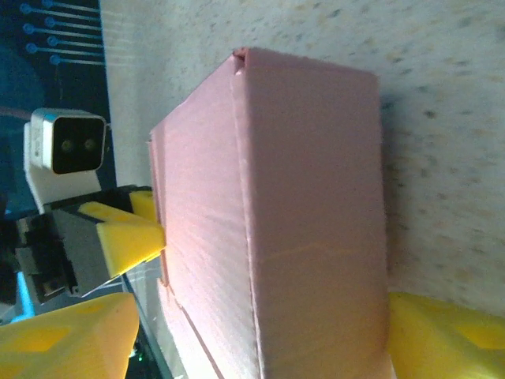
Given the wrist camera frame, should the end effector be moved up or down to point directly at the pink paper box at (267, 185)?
Up
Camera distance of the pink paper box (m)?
~0.07 meters
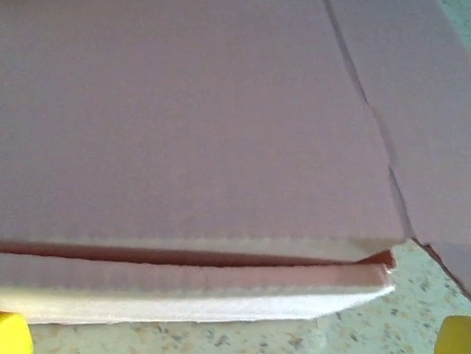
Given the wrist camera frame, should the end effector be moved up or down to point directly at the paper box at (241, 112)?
Up
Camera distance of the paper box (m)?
~0.09 meters
